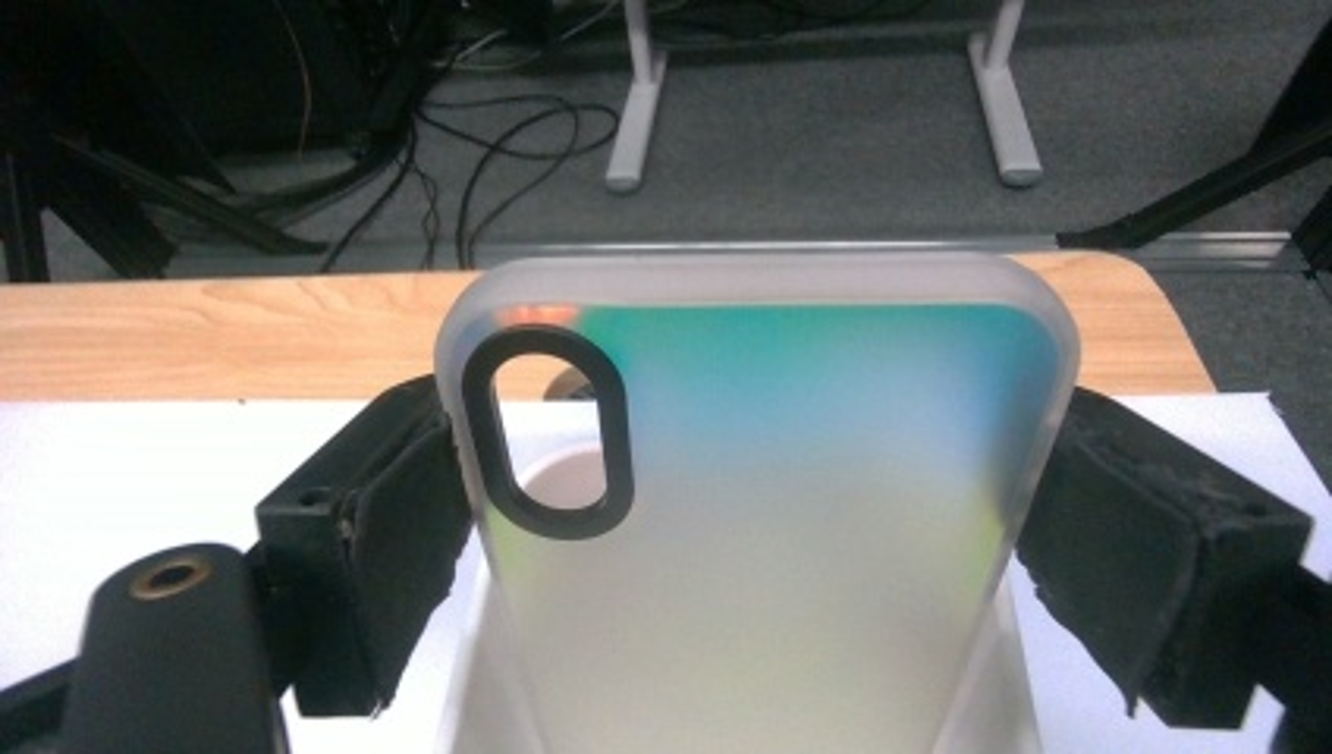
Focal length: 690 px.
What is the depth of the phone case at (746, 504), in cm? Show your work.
Physical span ≈ 6.7 cm
Edge pixels: (472, 504), (1025, 504)
Span in the image = 1025 − 472 = 553 px
Depth = focal length × physical span ÷ span in the image = 690 × 6.7 ÷ 553 = 8.4 cm
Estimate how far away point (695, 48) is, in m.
1.654
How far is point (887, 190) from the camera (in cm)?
129.0
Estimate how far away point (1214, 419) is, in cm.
23.7
